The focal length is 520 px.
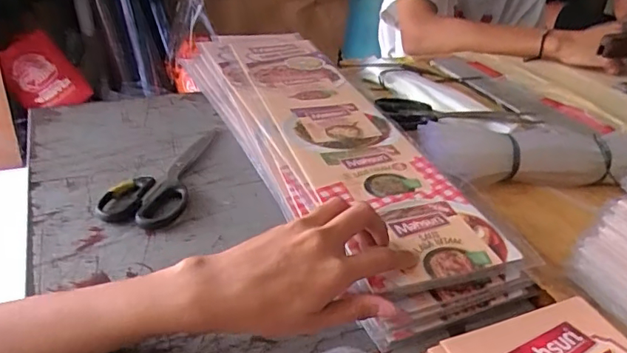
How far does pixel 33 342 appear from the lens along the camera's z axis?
31.0 cm

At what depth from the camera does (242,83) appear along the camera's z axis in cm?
66.9

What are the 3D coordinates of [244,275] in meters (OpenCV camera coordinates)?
(-0.042, 0.060, 0.313)

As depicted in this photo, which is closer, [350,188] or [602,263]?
[602,263]

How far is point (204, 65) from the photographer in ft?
2.49

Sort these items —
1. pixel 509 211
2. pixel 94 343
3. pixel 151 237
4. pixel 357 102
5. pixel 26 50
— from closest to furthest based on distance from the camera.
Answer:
pixel 94 343 < pixel 151 237 < pixel 509 211 < pixel 357 102 < pixel 26 50

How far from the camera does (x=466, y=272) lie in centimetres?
36.8

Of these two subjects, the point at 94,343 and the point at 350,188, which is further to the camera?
the point at 350,188

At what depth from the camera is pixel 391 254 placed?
344 mm

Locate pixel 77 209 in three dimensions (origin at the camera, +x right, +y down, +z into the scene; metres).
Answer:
(-0.210, 0.030, 0.465)

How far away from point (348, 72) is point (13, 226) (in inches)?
64.42

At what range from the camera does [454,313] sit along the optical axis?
14.56 inches

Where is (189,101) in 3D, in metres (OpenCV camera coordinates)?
(-0.164, -0.099, 0.697)

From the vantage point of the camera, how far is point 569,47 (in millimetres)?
825

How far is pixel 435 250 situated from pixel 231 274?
0.523ft

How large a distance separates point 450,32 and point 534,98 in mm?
228

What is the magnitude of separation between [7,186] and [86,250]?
1.65 metres

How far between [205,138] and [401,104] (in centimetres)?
24.1

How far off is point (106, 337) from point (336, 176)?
0.23 metres

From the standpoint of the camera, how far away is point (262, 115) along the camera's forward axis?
60.6 cm

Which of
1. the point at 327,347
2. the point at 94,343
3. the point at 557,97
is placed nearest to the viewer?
the point at 94,343

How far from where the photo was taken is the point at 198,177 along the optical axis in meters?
0.52

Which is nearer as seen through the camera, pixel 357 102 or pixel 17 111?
pixel 357 102
